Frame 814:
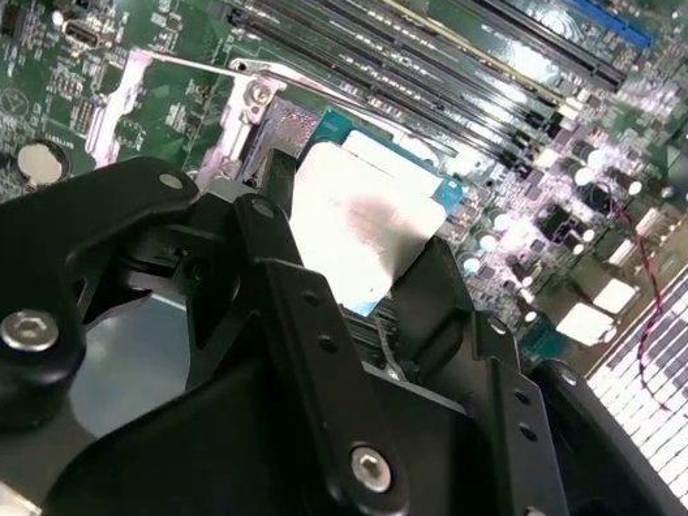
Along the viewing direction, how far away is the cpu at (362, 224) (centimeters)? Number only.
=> 15.1
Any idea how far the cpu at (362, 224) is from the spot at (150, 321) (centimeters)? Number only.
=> 14.2
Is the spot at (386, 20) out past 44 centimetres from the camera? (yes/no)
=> No.
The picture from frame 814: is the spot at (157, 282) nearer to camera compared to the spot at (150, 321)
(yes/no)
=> Yes.
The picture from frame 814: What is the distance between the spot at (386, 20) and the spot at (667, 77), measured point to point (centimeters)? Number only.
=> 12.8
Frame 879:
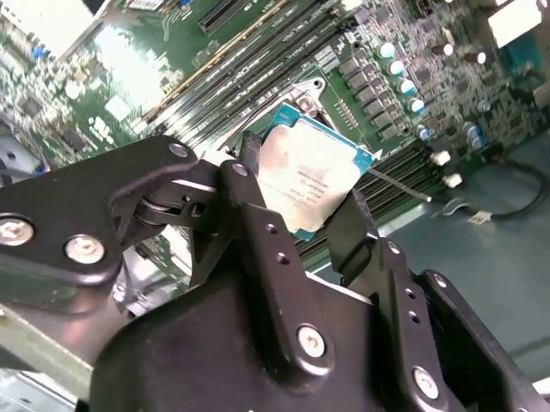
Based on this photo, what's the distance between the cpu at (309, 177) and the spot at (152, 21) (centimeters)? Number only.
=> 14.5
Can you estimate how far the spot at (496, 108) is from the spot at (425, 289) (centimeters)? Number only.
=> 17.7
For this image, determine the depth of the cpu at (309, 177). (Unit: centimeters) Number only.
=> 14.7
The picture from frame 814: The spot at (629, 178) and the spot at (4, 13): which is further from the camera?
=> spot at (629, 178)
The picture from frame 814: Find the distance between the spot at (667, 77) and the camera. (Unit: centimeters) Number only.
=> 23.2
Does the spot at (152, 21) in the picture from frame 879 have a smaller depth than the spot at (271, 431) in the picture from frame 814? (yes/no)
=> No.
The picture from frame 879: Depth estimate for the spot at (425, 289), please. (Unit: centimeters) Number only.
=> 11.4
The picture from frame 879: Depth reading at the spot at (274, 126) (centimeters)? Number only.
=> 13.9
